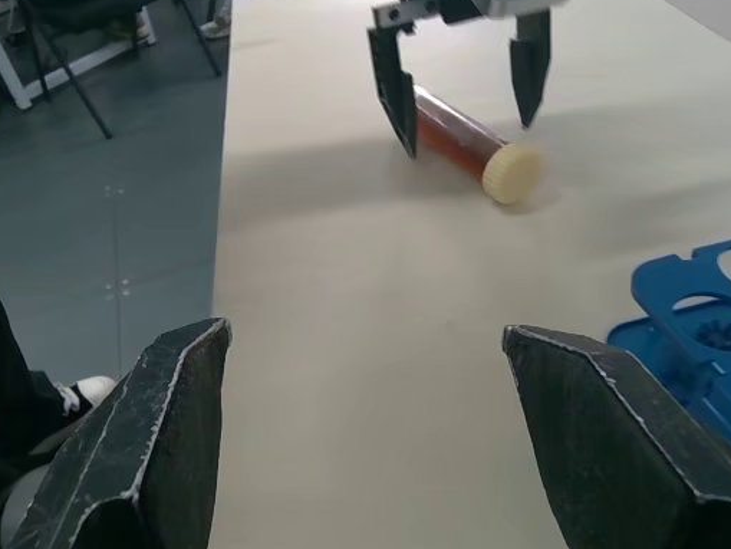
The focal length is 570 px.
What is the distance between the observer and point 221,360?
9.1 centimetres

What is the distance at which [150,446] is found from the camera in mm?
60

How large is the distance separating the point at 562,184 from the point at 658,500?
285mm

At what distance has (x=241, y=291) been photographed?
289 mm

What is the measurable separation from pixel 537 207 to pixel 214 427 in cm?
26.6

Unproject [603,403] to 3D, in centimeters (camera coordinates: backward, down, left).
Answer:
(-7.3, 1.6, -3.0)

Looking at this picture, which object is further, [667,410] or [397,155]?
[397,155]

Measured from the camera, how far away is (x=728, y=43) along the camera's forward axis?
0.43 metres

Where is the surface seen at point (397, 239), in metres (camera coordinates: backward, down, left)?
(-0.308, -0.019, -0.017)

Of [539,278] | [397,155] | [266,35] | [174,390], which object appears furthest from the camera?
[266,35]

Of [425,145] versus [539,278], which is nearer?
[539,278]

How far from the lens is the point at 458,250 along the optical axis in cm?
29.7

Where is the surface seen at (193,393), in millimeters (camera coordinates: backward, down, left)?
(-74, 16, 23)

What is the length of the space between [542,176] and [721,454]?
28.8 centimetres

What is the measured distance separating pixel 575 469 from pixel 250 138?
0.36 metres

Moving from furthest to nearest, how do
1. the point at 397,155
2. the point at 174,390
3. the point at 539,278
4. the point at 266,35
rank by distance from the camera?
1. the point at 266,35
2. the point at 397,155
3. the point at 539,278
4. the point at 174,390

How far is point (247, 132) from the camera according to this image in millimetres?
405

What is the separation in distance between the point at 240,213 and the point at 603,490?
0.29 m

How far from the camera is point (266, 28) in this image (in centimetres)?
54.5

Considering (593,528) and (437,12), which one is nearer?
(593,528)

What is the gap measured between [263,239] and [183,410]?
253mm

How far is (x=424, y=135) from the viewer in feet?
1.17

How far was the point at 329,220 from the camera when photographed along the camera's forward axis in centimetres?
32.4
